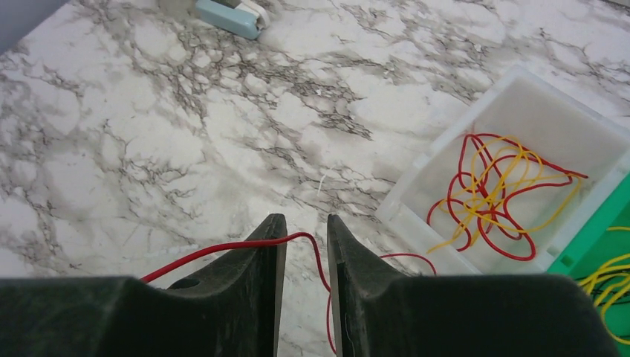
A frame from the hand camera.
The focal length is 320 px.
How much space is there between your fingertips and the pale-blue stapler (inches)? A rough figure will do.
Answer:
15
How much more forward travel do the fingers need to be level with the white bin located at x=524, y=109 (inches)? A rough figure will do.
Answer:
6
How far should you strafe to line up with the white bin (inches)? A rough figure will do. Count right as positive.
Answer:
8
